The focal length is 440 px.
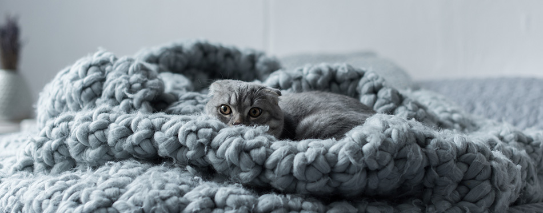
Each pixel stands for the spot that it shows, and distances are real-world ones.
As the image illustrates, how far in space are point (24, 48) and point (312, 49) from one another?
1.60 metres

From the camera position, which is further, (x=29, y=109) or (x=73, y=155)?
(x=29, y=109)

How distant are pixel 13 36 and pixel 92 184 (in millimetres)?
1762

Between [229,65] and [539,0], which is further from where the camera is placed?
[539,0]

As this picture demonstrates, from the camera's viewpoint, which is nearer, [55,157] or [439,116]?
[55,157]

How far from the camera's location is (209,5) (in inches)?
92.0

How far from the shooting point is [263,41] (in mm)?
2295

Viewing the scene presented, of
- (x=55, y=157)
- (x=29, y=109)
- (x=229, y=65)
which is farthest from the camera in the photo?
(x=29, y=109)

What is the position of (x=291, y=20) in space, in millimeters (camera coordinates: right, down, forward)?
(100, -426, 2150)

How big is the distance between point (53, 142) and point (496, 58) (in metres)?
1.64

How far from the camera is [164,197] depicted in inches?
19.0

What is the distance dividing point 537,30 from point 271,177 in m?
1.48

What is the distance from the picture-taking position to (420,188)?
0.55 metres

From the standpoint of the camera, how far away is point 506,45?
167 centimetres

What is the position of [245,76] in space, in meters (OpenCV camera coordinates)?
(-0.06, -0.07, 1.07)

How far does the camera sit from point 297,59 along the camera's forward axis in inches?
62.4

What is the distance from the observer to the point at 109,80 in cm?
73

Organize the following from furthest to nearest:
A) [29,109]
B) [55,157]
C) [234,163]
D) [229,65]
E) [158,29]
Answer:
[158,29] → [29,109] → [229,65] → [55,157] → [234,163]

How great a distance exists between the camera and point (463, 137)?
22.4 inches

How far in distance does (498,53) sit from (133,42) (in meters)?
1.79

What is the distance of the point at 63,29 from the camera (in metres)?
2.40

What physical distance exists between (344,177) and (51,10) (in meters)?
2.38

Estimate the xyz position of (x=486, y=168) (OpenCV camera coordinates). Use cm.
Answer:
(27, 8, 54)
